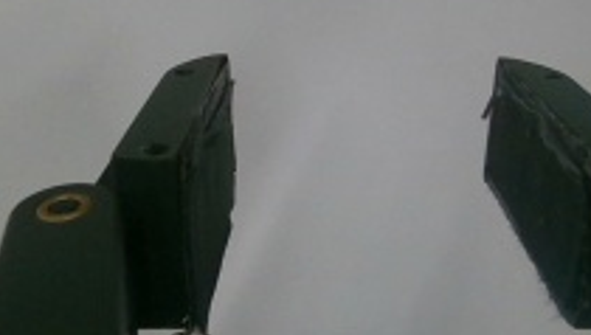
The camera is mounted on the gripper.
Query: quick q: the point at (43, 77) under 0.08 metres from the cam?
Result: no
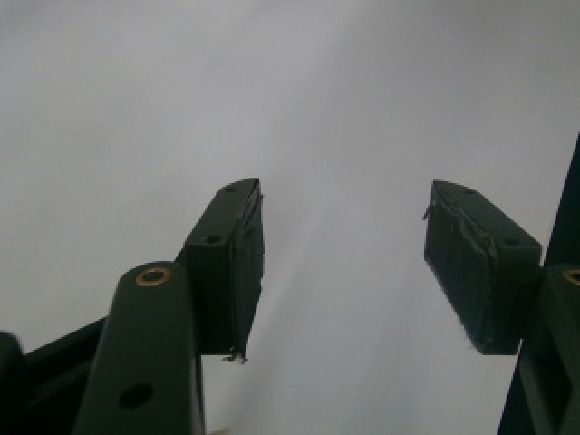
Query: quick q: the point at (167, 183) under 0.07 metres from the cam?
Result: no
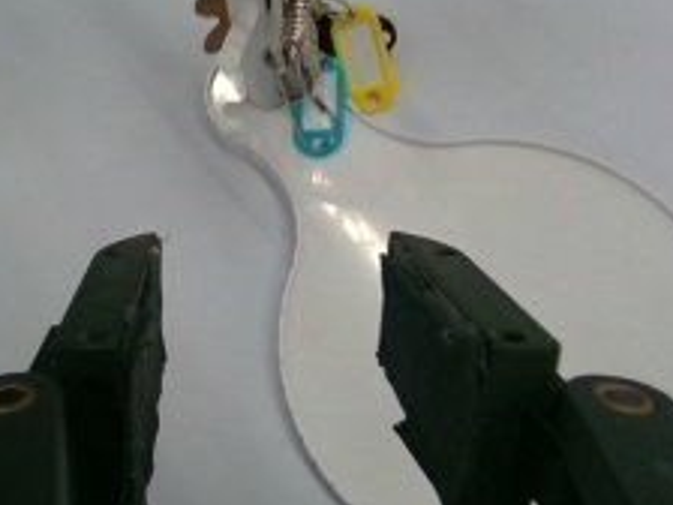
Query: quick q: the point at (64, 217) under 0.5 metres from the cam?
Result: yes
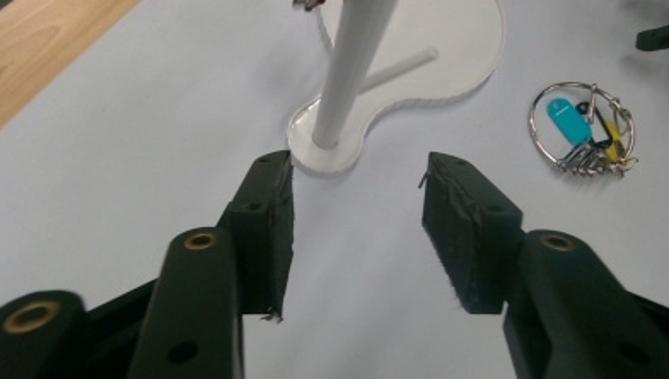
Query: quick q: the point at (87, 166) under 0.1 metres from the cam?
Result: no
